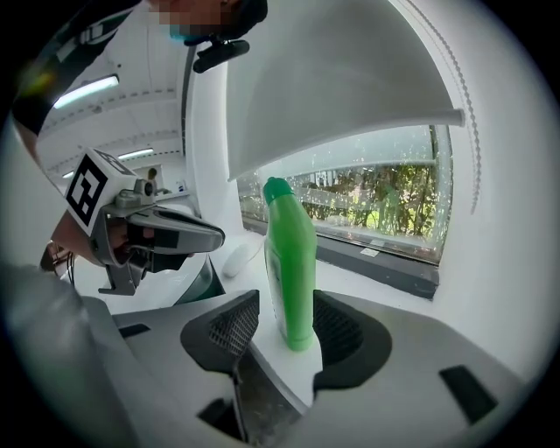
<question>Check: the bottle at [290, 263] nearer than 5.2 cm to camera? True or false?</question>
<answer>False.</answer>
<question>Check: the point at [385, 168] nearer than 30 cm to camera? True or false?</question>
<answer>False.</answer>
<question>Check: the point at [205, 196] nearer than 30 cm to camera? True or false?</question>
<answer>False.</answer>
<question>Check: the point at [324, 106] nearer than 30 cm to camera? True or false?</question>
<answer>True.</answer>
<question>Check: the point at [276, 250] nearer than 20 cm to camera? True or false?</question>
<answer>True.</answer>
